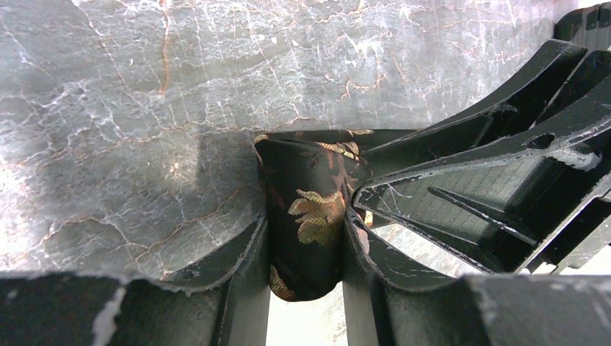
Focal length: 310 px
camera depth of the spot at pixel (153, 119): 12.4 centimetres
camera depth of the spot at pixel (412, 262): 8.3 centimetres
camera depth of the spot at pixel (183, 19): 12.8 centimetres
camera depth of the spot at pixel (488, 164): 13.1 centimetres
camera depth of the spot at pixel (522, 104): 15.7 centimetres
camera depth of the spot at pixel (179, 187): 13.3 centimetres
